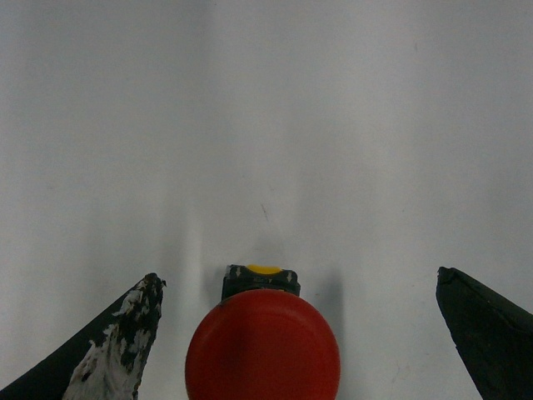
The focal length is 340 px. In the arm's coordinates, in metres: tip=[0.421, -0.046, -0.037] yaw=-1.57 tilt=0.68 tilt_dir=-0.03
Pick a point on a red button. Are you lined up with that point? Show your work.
Red button: pixel (262, 346)
Where the gripper would land if it went straight down: (294, 276)
Error right in the picture ~ -0.012 m
Error up in the picture ~ -0.014 m
Picture right, in the arm's axes = (cos(yaw), sin(yaw)) = (cos(-1.57), sin(-1.57)) = (0.001, -1.000)
Picture up, in the arm's axes = (-sin(yaw), cos(yaw)) = (1.000, 0.001)
Move = error right * picture right + error up * picture up = -0.012 * (0.001, -1.000) + (-0.014) * (1.000, 0.001) = (-0.014, 0.012) m
New position = tip + move = (0.421, -0.046) + (-0.014, 0.012) = (0.407, -0.034) m
Length of the move = sqrt((-0.014)**2 + 0.012**2) = 0.018 m
Lined up (within 0.02 m)? 0.018 < 0.02, so yes
